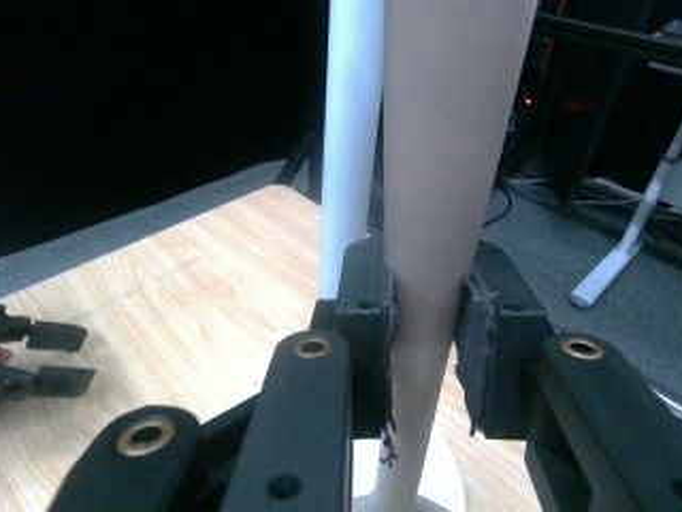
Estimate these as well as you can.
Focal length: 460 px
Please give distance of the surface at (248, 156) from the surface at (661, 22). Report lengths in m. Round it.

roughly 1.4 meters

Tell me how far into the scene the surface at (52, 71) sits, measured from the camera. Report lengths in m. Round it.

About 1.2 meters.

As seen in the photo, which lies farther from the camera: the surface at (410, 154) or the surface at (248, 156)?

the surface at (248, 156)

Depth-wise, which is further back, the surface at (254, 114) or the surface at (92, 105)?

The more distant is the surface at (254, 114).

The surface at (597, 357) and the surface at (661, 22): which of them is farther from the lens?

I think the surface at (661, 22).

